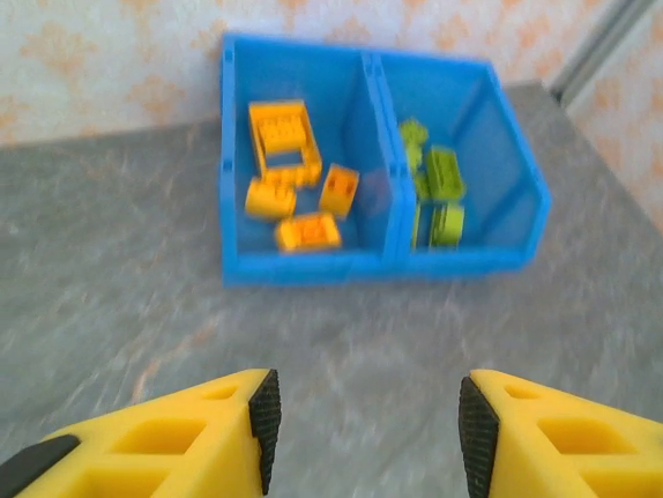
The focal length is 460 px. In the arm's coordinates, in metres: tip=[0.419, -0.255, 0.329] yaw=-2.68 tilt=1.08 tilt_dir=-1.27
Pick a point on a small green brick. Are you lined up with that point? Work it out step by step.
Small green brick: pixel (447, 221)
Spot straight below the gripper: (258, 492)
Offset right in the picture ≈ 0.160 m
Offset up in the picture ≈ 0.245 m
Picture right, in the arm's axes = (cos(yaw), sin(yaw)) = (cos(-2.68), sin(-2.68)) = (-0.895, -0.445)
Picture up, in the arm's axes = (-sin(yaw), cos(yaw)) = (0.445, -0.895)
Move = offset right × picture right + offset up × picture up = 0.160 × (-0.895, -0.445) + 0.245 × (0.445, -0.895) = (-0.034, -0.290) m
Target = tip + move = (0.419, -0.255) + (-0.034, -0.290) = (0.385, -0.545) m
Length of the move = √((-0.034)² + (-0.290)²) = 0.292 m
Lined up (within 0.02 m)? 0.292 ≥ 0.02, so no
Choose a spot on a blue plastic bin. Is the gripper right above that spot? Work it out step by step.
Blue plastic bin: pixel (358, 93)
Spot straight below the gripper: (258, 492)
Offset right in the picture ≈ 0.053 m
Offset up in the picture ≈ 0.372 m
Picture right, in the arm's axes = (cos(yaw), sin(yaw)) = (cos(-2.68), sin(-2.68)) = (-0.895, -0.445)
Picture up, in the arm's axes = (-sin(yaw), cos(yaw)) = (0.445, -0.895)
Move = offset right × picture right + offset up × picture up = 0.053 × (-0.895, -0.445) + 0.372 × (0.445, -0.895) = (0.118, -0.357) m
Target = tip + move = (0.419, -0.255) + (0.118, -0.357) = (0.537, -0.612) m
Length of the move = √(0.118² + (-0.357)²) = 0.376 m
Lined up (within 0.02 m)? 0.376 ≥ 0.02, so no
